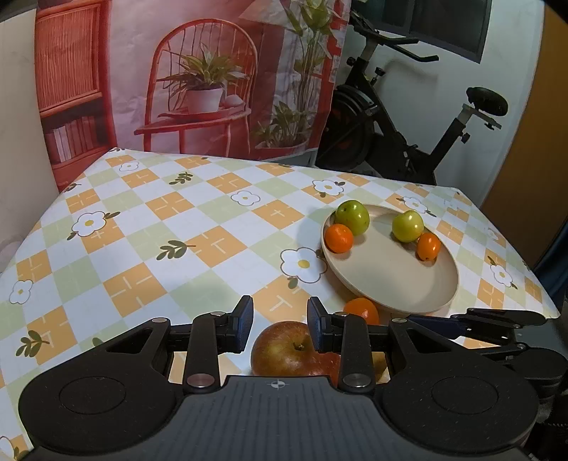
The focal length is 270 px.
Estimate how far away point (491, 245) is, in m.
0.405
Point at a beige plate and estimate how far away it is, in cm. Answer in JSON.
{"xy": [383, 269], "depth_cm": 31.3}
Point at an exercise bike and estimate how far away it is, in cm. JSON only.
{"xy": [350, 143], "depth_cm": 133.3}
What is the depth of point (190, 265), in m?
0.282
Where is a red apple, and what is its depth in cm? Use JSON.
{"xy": [283, 351], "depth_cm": 16.6}
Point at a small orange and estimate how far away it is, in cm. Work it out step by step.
Location: (338, 237)
Opposite edges: (338, 223), (338, 253)
Size in pixels = 253 - 223 = 30 px
Real size ≈ 3.5 cm
Depth = focal length * real size / size in pixels = 270 * 3.5 / 30 = 31.5 cm
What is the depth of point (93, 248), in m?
0.272
